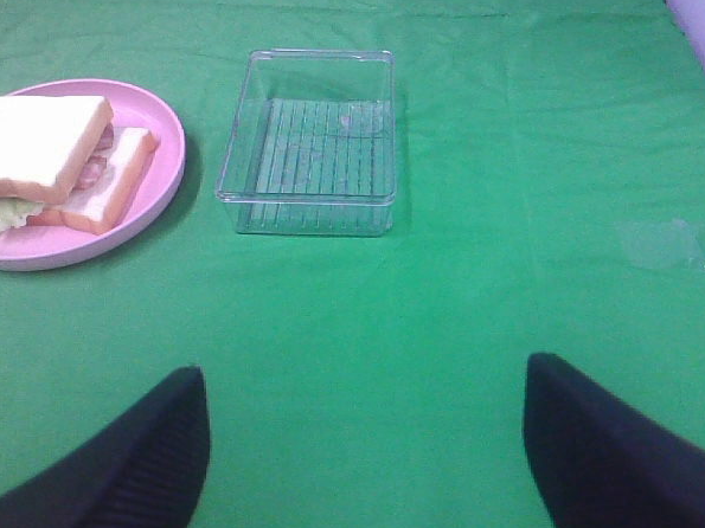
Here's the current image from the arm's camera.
Find the real distance, not the image one, between the point at (360, 244) and the point at (295, 390). Measure in inches.
=> 5.0 inches
Find the real distance, not the image one, between the point at (139, 512) and the point at (166, 154). Measure in inches.
=> 17.7 inches
Find the real distance, not the image one, between the point at (106, 322) and the point at (486, 342). Measure in inches.
=> 10.2 inches
What's the range from the camera to the point at (360, 244) in inches?
=> 17.8 inches
